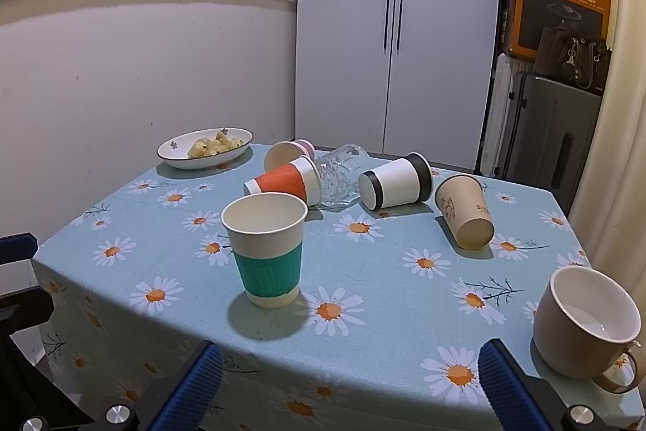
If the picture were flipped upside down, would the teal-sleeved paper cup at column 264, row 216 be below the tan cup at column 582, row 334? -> yes
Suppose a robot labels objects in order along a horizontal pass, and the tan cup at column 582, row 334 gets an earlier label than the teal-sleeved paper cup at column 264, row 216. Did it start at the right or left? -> right
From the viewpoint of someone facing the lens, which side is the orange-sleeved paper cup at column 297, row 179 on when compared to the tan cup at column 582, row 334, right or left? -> right
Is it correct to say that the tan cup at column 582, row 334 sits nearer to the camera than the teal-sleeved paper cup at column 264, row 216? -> yes
